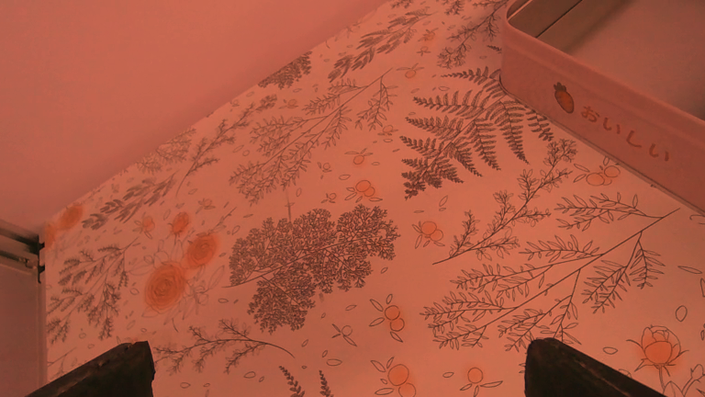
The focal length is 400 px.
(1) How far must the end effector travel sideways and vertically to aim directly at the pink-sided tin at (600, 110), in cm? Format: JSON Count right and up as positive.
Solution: {"right_cm": 15.1, "up_cm": 3.3}
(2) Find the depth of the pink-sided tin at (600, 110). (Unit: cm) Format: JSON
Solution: {"value_cm": 22.6}
